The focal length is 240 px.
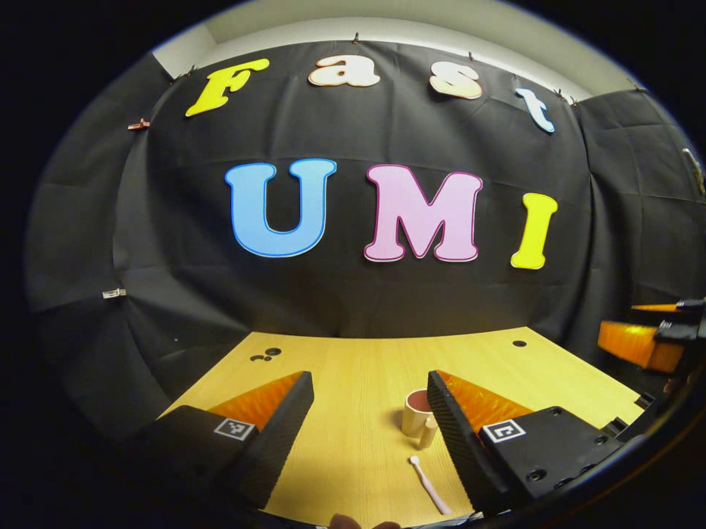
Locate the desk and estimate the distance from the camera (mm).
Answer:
[345, 360], 625 mm

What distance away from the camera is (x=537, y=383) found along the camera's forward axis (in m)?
0.40

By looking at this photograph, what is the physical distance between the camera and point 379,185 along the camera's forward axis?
64.1 centimetres

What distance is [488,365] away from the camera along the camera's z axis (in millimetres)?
536

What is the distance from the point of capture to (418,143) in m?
0.61

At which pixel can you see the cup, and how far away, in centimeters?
(416,415), 29.7 centimeters

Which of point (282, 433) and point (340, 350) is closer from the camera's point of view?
point (282, 433)

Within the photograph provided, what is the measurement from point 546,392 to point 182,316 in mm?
1154

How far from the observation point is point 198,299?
27.39 inches

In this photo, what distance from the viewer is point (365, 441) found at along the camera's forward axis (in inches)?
12.29

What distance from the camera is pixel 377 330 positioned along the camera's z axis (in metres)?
0.74

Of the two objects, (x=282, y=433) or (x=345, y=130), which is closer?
(x=282, y=433)

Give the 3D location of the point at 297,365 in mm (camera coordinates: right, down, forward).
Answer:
(-160, 316, 589)

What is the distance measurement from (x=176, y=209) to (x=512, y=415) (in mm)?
970

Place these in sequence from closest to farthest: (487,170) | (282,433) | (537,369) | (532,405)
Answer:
(282,433) → (532,405) → (537,369) → (487,170)

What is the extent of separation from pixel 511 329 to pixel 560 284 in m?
0.29

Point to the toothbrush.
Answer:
(429, 485)

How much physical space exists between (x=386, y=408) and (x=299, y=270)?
49.4 cm

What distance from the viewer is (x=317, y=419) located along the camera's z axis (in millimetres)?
378

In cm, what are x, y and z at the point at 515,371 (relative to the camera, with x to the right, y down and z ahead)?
(44.5, 33.8, 47.7)
